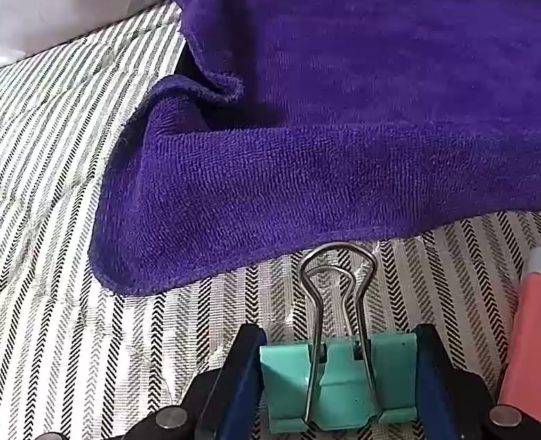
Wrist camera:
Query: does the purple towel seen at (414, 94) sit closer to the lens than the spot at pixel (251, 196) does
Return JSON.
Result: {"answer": false}
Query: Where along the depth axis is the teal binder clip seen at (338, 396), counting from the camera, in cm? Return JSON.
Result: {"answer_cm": 10.3}
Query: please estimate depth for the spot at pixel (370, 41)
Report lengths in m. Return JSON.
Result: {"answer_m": 0.221}
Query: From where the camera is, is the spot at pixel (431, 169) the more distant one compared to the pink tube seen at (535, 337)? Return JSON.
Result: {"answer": true}
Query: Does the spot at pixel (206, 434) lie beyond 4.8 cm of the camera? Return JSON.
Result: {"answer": true}
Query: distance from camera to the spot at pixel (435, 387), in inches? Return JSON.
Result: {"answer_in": 3.2}
